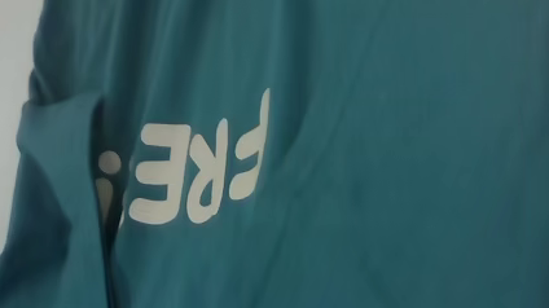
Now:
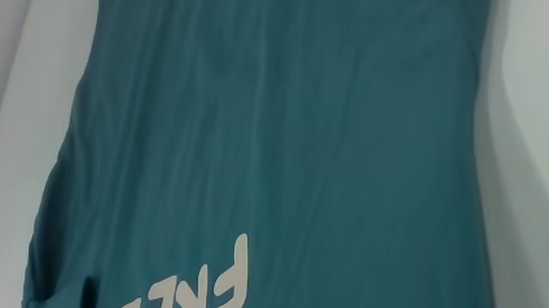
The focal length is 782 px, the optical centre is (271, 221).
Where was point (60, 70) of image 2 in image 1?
out of view
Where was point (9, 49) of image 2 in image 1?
out of view
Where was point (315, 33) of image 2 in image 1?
out of view
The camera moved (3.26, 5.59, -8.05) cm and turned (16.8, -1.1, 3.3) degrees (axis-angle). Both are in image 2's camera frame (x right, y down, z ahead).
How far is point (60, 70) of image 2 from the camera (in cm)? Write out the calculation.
In image 1: out of view, so can't triangulate
Estimated depth ≈ 96.1 cm
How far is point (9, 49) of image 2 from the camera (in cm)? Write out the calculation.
In image 1: out of view, so can't triangulate
Estimated depth ≈ 128.3 cm
